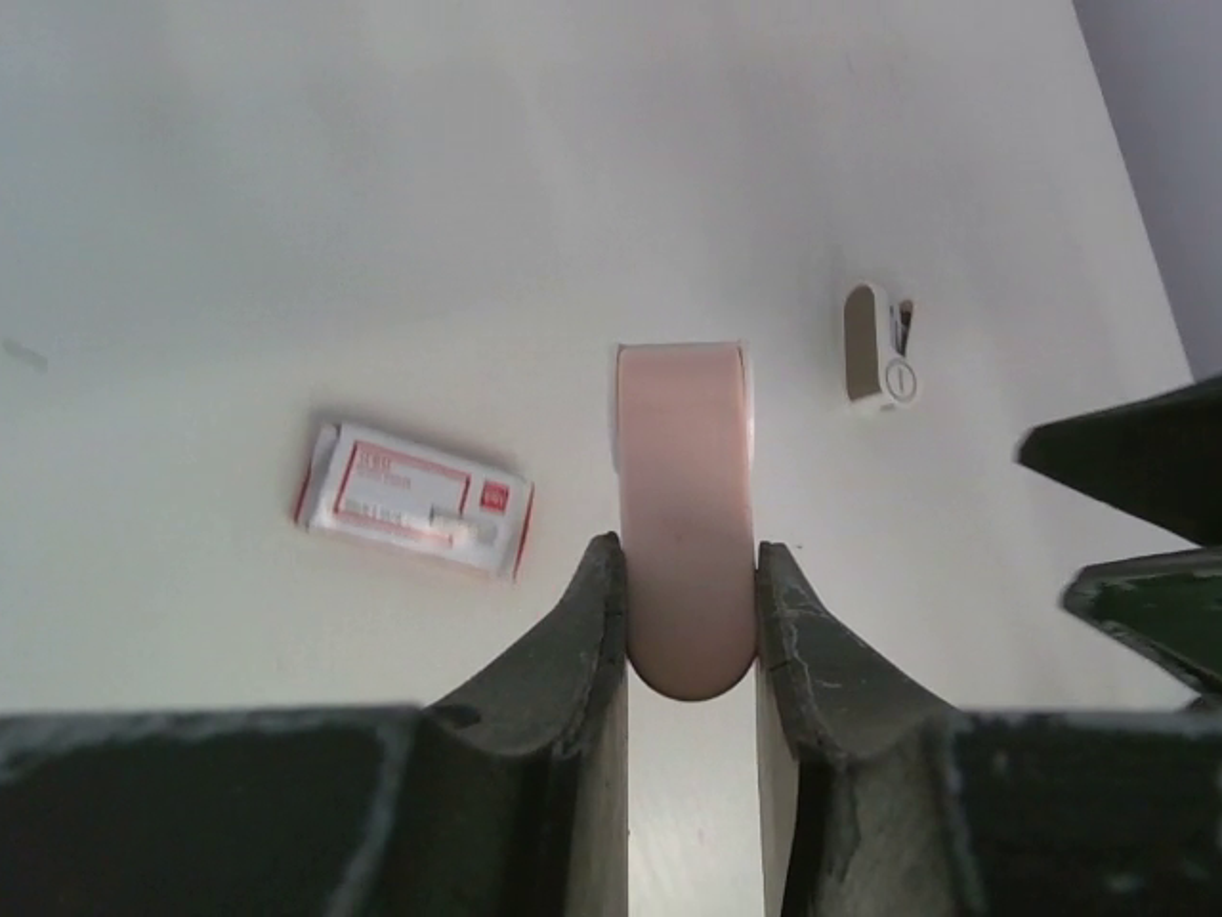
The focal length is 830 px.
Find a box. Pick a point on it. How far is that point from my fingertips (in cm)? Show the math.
Where the fingertips would meet: at (699, 561), depth ≈ 14.9 cm
Box: at (392, 491), depth ≈ 29.0 cm
Forward = object depth − fingertip depth = 29.0 − 14.9 = 14.1 cm
Right of the fingertips ≈ -11.1 cm
Down from the fingertips ≈ -0.8 cm
Straight-line distance = √(forward² + right² + down²) = √(14.1² + (-11.1)² + (-0.8)²) = 18.0 cm
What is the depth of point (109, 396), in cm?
26.5
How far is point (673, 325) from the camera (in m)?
0.38
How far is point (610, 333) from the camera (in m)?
0.36
